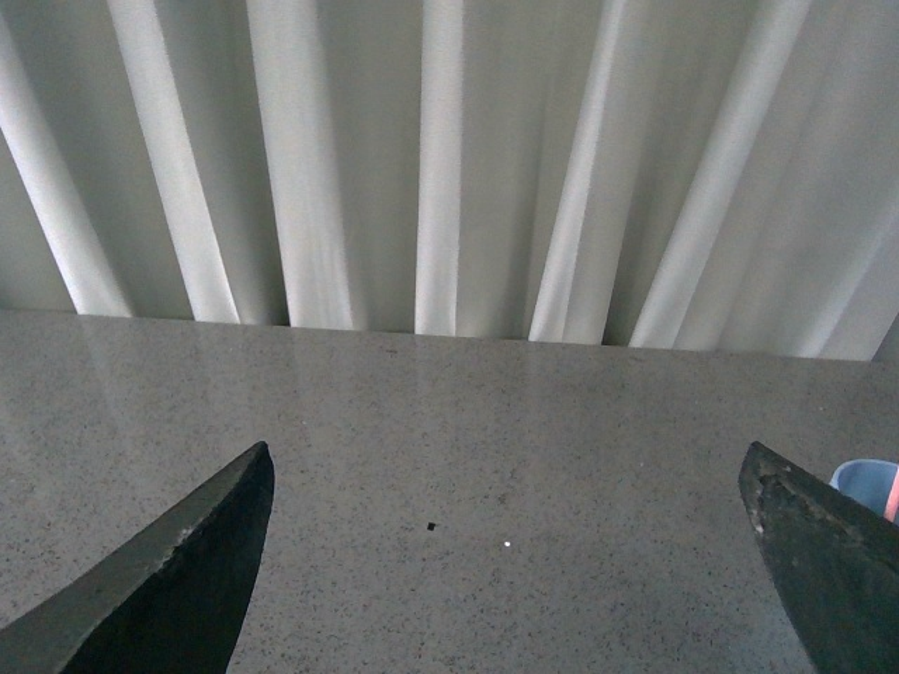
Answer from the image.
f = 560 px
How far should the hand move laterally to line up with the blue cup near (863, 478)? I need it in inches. right by 10.2 in
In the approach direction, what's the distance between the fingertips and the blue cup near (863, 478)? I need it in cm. 18.9 cm
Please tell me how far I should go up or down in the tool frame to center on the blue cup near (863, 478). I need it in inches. down by 7.2 in
